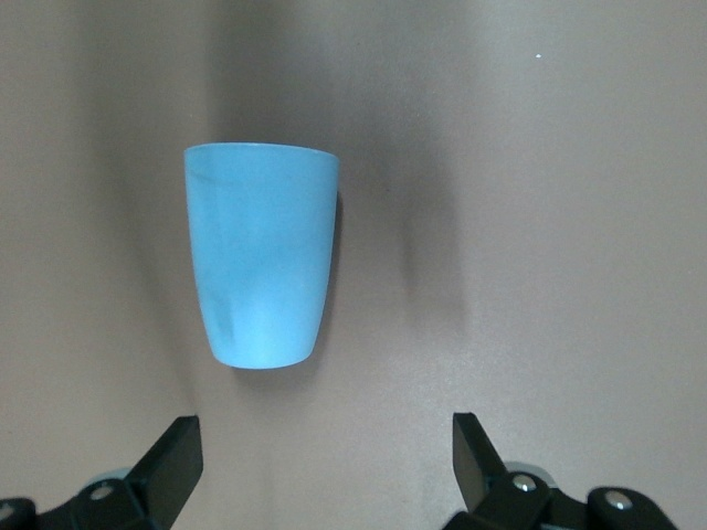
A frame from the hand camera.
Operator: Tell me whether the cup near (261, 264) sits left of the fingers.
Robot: yep
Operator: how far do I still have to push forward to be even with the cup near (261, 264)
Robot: 4.1 centimetres
